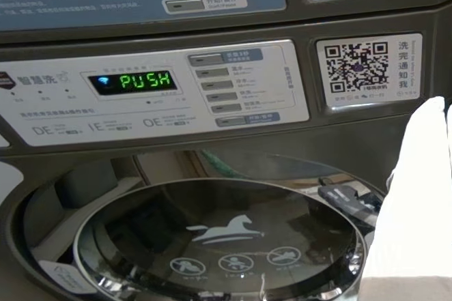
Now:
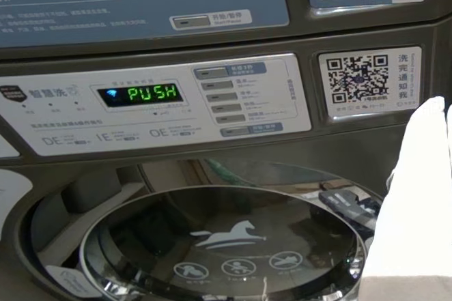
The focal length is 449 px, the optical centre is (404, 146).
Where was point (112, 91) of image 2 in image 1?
[103, 78]
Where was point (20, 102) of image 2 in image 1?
[8, 90]
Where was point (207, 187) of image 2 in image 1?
[204, 180]
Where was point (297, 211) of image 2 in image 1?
[296, 207]
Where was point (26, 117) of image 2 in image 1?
[16, 105]
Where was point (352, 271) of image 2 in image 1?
[351, 267]
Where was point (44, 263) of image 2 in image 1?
[37, 258]
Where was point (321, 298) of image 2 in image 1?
[319, 296]
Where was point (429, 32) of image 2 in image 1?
[429, 18]
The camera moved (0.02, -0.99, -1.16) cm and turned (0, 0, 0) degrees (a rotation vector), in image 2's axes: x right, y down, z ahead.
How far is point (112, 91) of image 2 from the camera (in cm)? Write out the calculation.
Match in image 1: (103, 78)
Lens distortion: small
Corrected for the turn = (103, 78) rotated by (0, 0, 0) degrees = (103, 78)
Disparity in y = 78 - 91 = -13 px
Pixels from centre = 78 - 146 = -68 px
Depth = (focal length × move down - pixels from centre × move ahead) / disparity = (449 × (-0.99) - (-68) × (-1.16)) / (-13) = (-444.51 - 78.88) / (-13) = -523.39 / (-13) = 40.3 cm
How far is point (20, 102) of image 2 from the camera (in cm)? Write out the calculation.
Match in image 1: (8, 90)
Lens distortion: too large to triangulate
Depth by eye ≈ 41.5 cm
